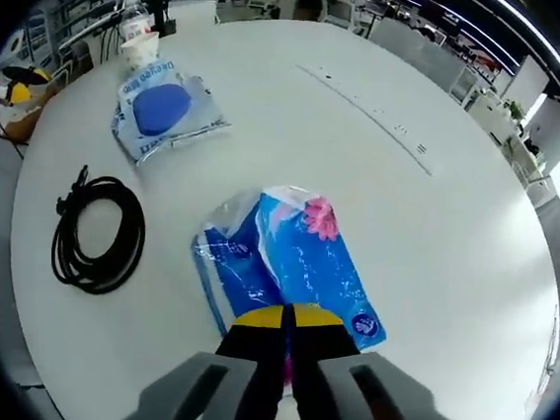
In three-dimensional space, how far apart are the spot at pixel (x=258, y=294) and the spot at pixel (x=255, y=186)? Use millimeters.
98
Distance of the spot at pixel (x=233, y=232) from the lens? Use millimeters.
148
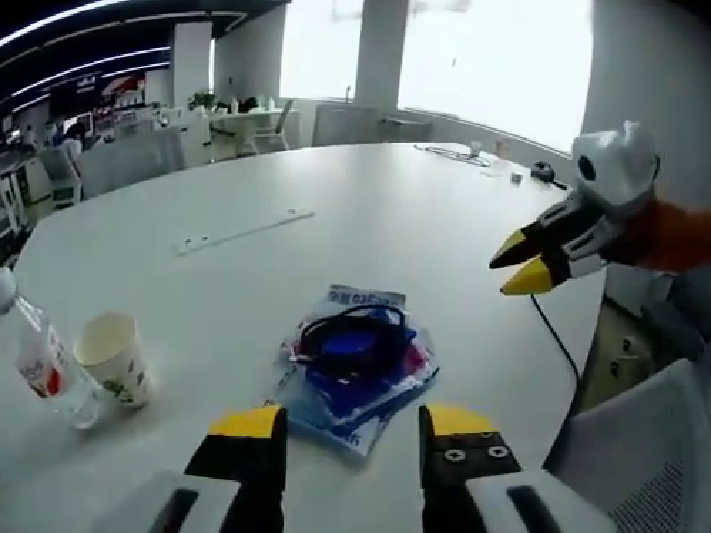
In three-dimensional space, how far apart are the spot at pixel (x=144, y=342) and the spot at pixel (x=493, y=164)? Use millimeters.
1674
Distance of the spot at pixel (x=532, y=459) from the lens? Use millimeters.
208
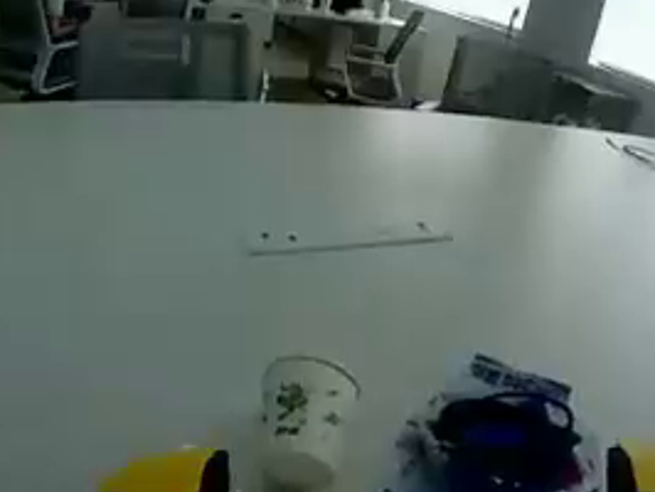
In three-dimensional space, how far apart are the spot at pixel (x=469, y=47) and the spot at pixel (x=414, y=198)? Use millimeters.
1750
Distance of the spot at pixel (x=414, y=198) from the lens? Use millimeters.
830
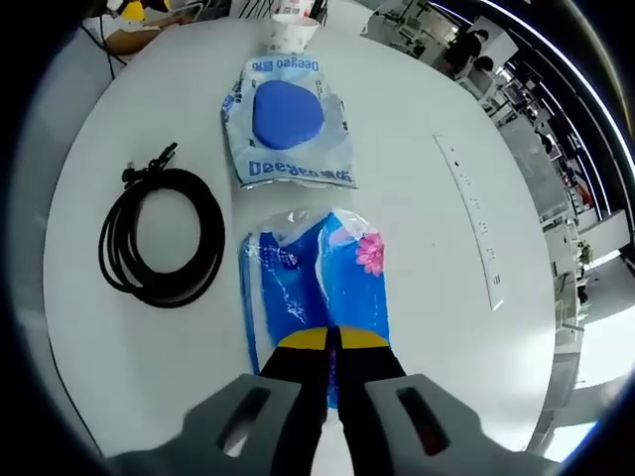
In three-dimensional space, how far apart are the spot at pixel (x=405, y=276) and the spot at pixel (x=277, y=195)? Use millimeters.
141
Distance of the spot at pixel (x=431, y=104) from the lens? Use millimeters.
373
